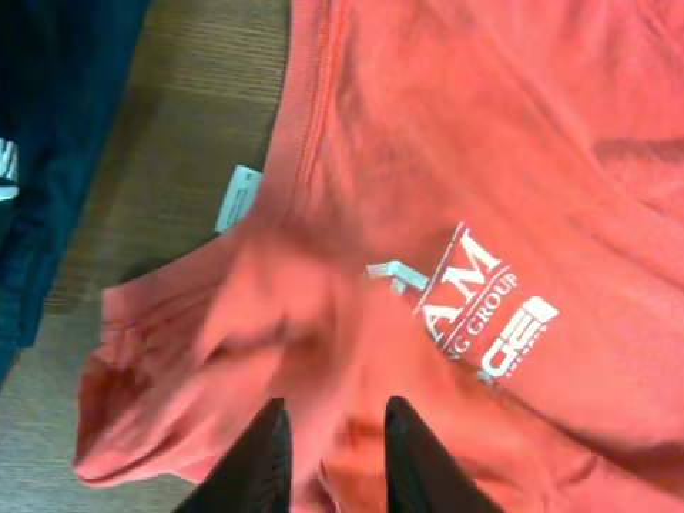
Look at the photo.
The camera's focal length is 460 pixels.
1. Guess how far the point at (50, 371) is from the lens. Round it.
21 cm
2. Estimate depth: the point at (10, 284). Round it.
18 cm
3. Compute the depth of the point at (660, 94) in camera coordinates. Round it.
24 cm
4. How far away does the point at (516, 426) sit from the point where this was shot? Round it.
22 cm
